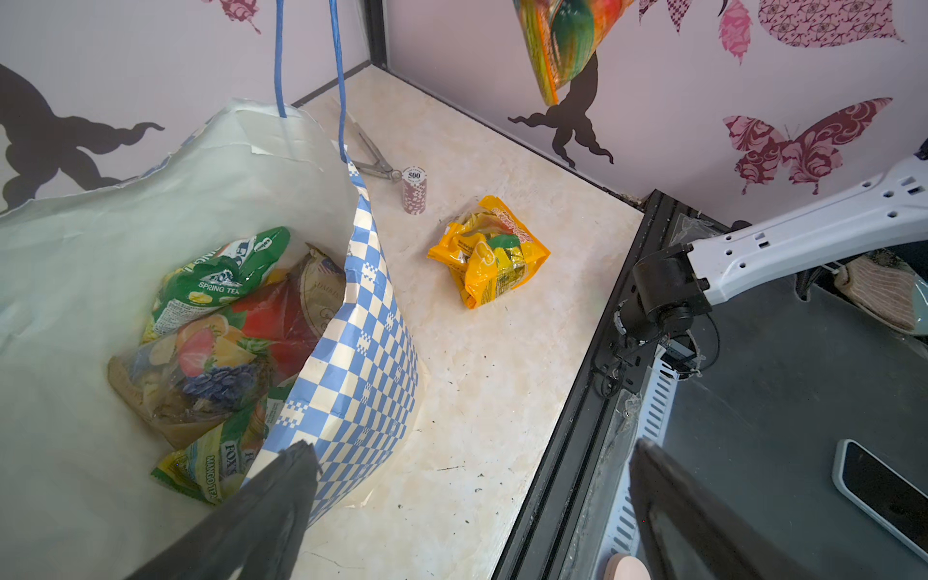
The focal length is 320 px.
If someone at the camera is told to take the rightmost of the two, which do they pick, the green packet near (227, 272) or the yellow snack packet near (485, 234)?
The yellow snack packet.
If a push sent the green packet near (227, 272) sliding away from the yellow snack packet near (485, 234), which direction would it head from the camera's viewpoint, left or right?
Left.
